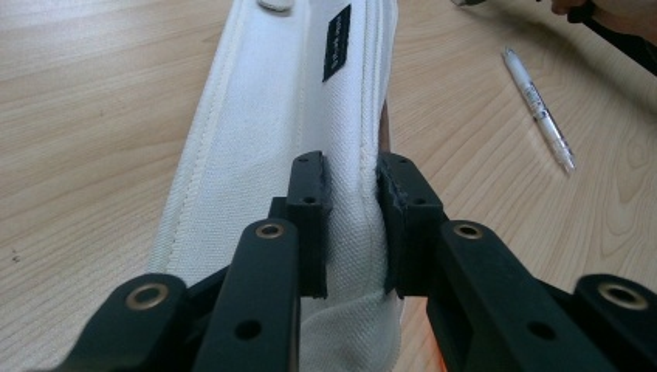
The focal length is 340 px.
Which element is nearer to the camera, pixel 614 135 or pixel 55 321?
pixel 55 321

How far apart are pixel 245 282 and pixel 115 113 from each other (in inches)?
6.40

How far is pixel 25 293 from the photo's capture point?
129 mm

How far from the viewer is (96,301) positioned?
13.4 cm

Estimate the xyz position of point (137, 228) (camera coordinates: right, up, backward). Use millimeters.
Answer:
(-87, -19, -152)

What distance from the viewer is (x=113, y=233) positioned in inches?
5.84

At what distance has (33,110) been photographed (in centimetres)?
16.6

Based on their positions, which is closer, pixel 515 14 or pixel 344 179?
pixel 344 179

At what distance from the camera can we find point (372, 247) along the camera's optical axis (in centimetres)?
9.4

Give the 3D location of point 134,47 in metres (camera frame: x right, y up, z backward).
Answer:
(-0.119, 0.085, -0.205)

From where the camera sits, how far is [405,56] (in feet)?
0.934

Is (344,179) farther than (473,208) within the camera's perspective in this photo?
No

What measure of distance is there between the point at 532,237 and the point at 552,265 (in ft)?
0.067

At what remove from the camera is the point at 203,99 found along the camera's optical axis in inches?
7.51

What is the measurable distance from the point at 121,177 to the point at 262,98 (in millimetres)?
86

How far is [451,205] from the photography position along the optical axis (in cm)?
21.5

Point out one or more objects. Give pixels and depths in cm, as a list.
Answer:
- pen (538, 106): 29.3 cm
- white cloth (264, 117): 19.4 cm

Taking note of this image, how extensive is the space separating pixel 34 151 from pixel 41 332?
0.274ft
